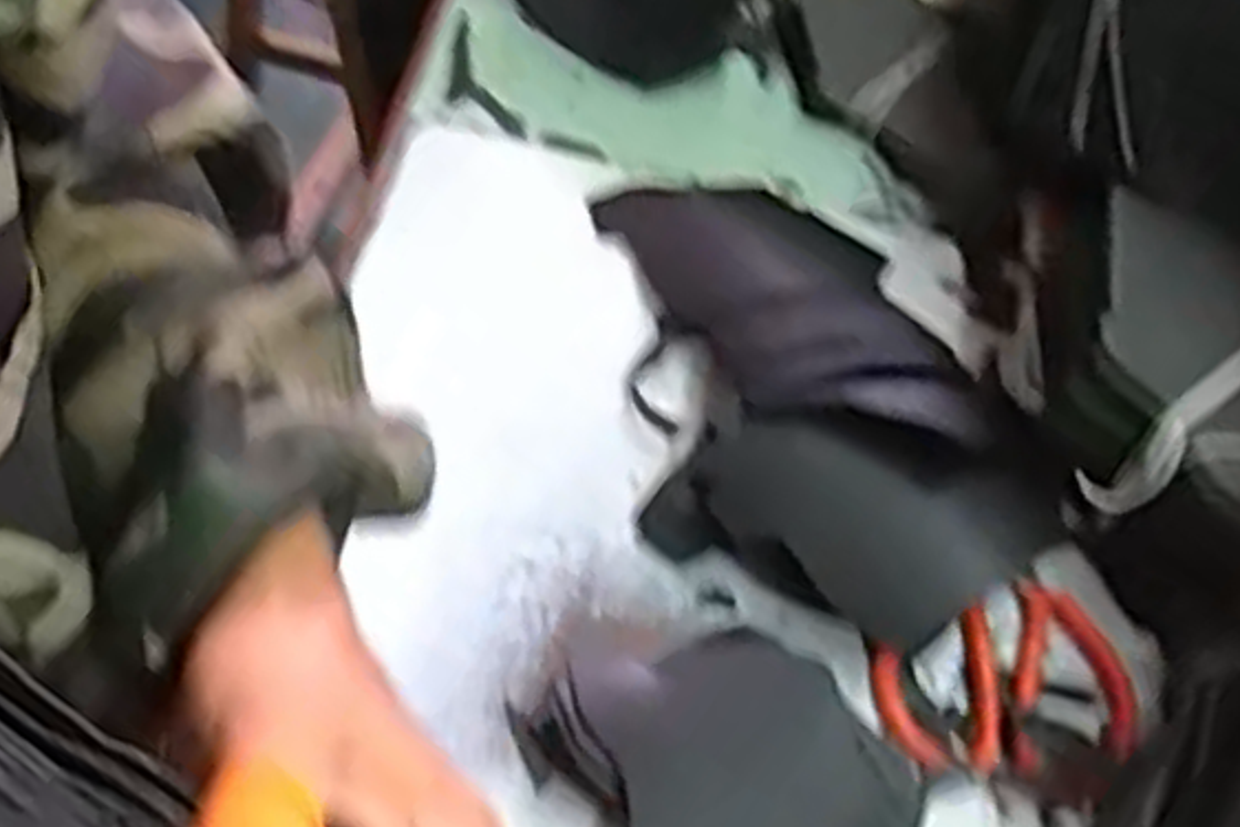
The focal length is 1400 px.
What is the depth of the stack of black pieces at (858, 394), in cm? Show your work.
Edges: (597, 198), (949, 625)
Physical size ≈ 25.4 cm
Apparent size = √((949 − 597)² + (625 − 198)²) = 553 px
Depth = focal length × physical size ÷ apparent size = 1400 × 25.4 ÷ 553 = 64.3 cm
